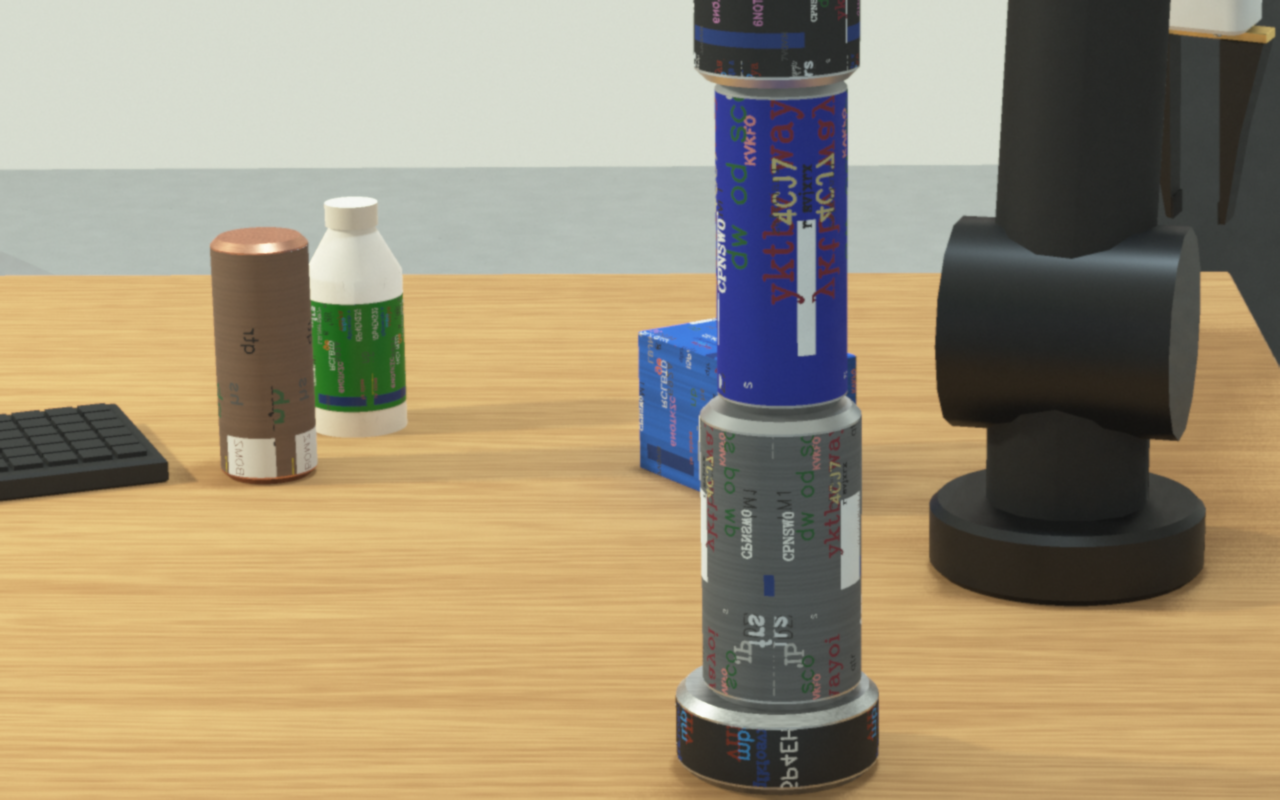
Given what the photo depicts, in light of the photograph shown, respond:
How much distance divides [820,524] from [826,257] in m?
0.108

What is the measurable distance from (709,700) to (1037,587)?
27.2 cm

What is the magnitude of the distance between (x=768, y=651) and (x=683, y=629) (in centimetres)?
22.0

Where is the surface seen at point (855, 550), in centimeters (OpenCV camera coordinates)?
(8.8, 6.1, 134.5)

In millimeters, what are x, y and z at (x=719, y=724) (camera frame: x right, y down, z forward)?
(32, 133, 1348)

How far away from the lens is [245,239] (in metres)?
1.778

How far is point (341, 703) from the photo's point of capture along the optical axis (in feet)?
4.805

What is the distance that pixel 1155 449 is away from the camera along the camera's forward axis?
6.038ft

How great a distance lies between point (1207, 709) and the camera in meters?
1.441

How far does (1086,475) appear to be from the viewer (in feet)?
5.209

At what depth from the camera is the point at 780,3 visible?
1272 millimetres

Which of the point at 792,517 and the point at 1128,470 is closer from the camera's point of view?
the point at 792,517

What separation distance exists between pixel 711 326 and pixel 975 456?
16.6 centimetres

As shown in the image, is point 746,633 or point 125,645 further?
point 125,645

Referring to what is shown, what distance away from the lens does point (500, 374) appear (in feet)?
6.641

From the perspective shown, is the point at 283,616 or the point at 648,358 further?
the point at 648,358

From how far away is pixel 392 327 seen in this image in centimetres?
188.4
